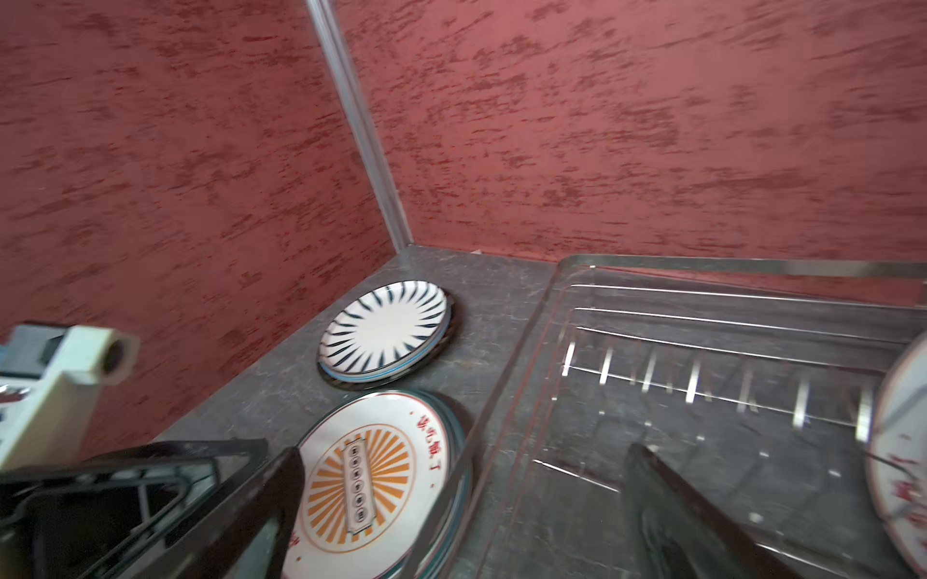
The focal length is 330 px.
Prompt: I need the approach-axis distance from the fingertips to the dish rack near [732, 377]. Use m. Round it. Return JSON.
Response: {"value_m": 0.19}

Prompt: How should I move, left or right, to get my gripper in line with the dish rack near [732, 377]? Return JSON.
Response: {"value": "right"}

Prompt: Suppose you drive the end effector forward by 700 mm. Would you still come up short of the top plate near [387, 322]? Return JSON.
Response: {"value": false}

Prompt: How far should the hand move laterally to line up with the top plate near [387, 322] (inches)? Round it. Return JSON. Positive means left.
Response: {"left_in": 4}

